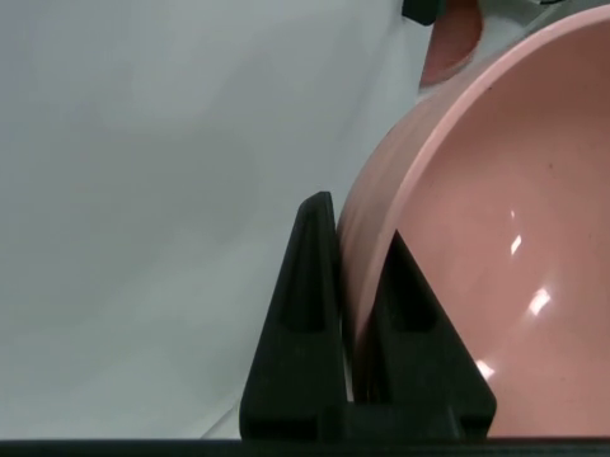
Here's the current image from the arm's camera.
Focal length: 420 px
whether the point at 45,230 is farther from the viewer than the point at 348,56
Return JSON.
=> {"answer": false}
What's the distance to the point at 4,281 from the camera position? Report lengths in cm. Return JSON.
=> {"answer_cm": 17}
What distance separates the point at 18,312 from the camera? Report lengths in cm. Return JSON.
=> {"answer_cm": 18}
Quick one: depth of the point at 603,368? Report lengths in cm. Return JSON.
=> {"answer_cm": 15}
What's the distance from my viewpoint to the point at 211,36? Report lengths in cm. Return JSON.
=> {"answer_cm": 17}
